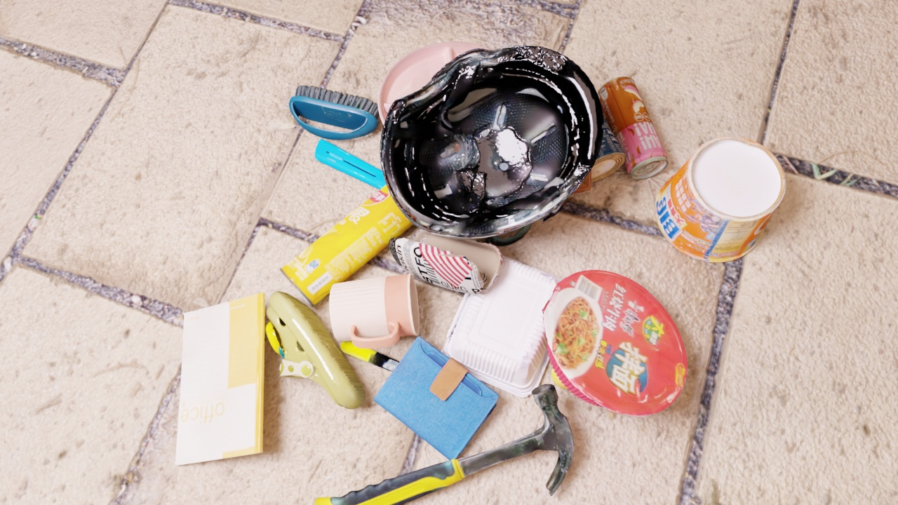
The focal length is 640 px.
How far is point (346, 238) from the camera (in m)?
0.858
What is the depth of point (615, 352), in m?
0.763
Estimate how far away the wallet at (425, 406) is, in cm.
82.0
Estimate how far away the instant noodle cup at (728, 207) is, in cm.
85.6
